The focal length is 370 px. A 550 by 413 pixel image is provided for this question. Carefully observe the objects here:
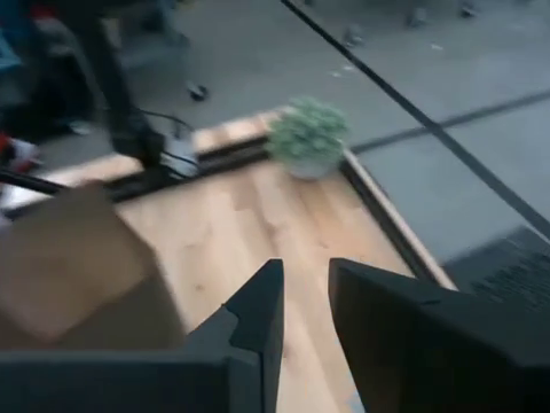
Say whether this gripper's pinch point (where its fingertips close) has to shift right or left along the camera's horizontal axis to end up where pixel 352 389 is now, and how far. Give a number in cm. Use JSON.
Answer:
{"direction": "right", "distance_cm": 8.9}

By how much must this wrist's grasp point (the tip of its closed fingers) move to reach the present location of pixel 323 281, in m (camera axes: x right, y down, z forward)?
(0.067, 0.099, 0.475)

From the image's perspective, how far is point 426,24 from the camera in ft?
10.094

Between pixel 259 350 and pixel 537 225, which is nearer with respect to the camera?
pixel 259 350

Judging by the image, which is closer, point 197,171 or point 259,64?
point 197,171

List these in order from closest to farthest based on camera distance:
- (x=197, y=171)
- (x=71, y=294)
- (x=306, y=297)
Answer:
1. (x=71, y=294)
2. (x=306, y=297)
3. (x=197, y=171)

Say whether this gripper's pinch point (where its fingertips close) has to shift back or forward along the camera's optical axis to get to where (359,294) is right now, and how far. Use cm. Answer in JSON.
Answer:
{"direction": "back", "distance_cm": 2.8}

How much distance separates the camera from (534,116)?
2.058 meters

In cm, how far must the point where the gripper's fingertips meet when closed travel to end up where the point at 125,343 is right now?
29.9

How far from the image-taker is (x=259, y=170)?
2.610ft

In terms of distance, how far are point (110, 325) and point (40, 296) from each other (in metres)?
0.064

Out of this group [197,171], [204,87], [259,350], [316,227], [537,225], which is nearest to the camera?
[259,350]

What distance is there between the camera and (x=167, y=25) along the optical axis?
2498 mm

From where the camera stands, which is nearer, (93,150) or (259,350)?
(259,350)

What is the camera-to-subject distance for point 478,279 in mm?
763

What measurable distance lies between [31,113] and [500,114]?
9.784 ft

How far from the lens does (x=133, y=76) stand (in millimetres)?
3087

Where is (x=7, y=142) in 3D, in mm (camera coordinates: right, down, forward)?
(-1603, -381, 2178)

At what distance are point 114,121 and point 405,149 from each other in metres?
1.674

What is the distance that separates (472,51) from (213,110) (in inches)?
74.92

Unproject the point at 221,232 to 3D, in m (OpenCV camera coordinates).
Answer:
(-0.099, 0.048, 0.687)

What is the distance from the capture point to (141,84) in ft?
9.734

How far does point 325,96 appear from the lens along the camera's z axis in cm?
249.6

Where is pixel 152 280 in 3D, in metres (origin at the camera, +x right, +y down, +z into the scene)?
(-0.115, 0.070, 0.346)

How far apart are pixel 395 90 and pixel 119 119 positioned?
216.7 centimetres

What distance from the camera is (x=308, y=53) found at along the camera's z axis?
298.8 centimetres

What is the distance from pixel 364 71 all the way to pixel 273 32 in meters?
1.146
